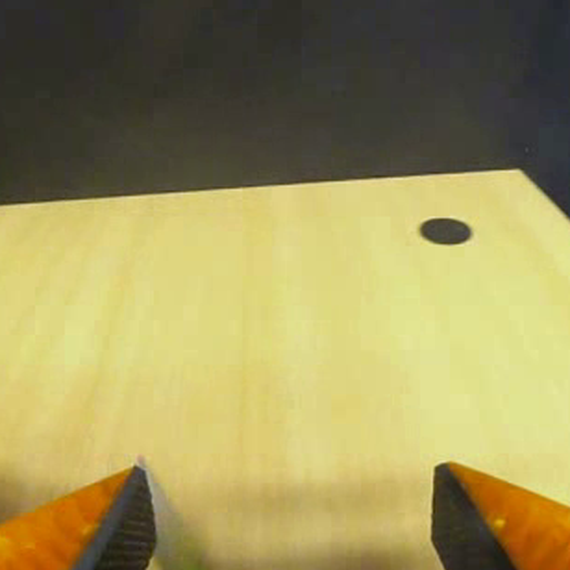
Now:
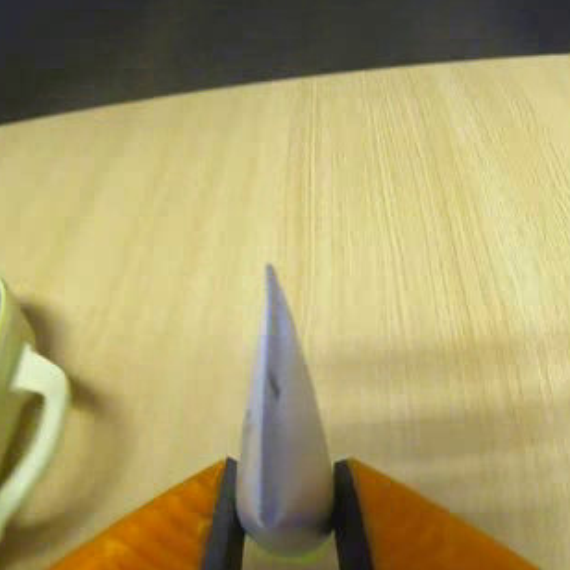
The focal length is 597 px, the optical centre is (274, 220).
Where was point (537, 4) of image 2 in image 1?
[377, 123]
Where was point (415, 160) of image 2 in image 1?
[231, 274]
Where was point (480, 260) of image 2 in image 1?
[270, 372]
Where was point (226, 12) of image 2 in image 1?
[76, 123]
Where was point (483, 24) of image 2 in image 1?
[323, 144]
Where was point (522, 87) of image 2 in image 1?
[353, 208]
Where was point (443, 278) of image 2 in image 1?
[229, 389]
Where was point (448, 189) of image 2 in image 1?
[255, 304]
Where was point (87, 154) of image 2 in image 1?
out of view
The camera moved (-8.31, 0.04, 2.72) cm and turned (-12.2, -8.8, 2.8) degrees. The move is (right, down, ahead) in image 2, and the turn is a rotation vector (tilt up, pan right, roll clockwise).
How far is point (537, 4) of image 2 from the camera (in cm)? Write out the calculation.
In image 1: (377, 123)
Lens distortion: too large to triangulate
Depth by eye ≈ 57.6 cm
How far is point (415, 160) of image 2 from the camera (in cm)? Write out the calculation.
In image 1: (231, 274)
Lens distortion: too large to triangulate
Depth by eye ≈ 53.7 cm
